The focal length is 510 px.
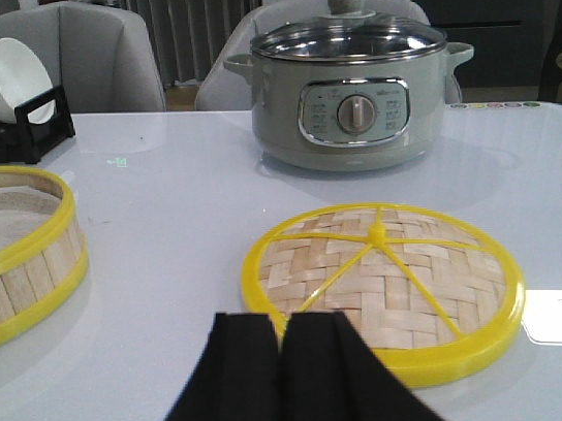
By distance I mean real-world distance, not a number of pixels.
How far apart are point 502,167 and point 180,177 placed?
1.295ft

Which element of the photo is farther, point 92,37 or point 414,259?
point 92,37

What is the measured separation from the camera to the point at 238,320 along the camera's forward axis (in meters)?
0.11

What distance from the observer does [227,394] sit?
0.09 metres

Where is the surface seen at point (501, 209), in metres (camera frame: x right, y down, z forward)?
(0.226, 0.000, 0.528)

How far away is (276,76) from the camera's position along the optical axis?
1.886 feet

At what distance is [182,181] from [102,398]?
1.121 feet

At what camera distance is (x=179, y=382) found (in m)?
0.34

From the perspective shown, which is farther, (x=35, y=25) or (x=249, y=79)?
(x=35, y=25)

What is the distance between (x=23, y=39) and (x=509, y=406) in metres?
1.07

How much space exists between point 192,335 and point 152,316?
43 mm

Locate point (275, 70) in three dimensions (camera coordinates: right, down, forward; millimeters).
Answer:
(-6, -157, 574)

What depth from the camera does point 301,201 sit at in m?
0.56

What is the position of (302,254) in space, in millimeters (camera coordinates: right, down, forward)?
(17, 35, 410)

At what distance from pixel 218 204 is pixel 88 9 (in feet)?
2.18

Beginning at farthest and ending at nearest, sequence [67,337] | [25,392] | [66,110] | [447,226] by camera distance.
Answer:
[66,110], [447,226], [67,337], [25,392]

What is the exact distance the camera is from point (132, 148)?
0.74m

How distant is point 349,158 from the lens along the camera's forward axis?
57.7 centimetres

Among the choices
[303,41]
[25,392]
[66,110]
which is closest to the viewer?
[25,392]

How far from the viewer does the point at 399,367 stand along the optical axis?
31.4cm

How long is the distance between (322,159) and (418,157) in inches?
6.02

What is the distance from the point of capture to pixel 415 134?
1.917 ft

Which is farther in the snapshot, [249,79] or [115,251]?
[249,79]
